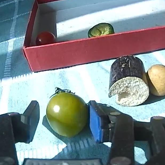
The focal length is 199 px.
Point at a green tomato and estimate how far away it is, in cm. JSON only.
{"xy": [66, 114], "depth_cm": 13.4}
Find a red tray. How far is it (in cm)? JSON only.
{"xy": [132, 44], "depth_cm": 21.3}
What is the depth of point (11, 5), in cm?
48.4
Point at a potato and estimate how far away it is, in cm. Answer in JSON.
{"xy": [160, 79], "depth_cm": 15.7}
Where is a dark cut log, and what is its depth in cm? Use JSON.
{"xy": [127, 79], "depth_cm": 15.4}
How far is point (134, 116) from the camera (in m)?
0.15
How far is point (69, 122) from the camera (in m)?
0.13
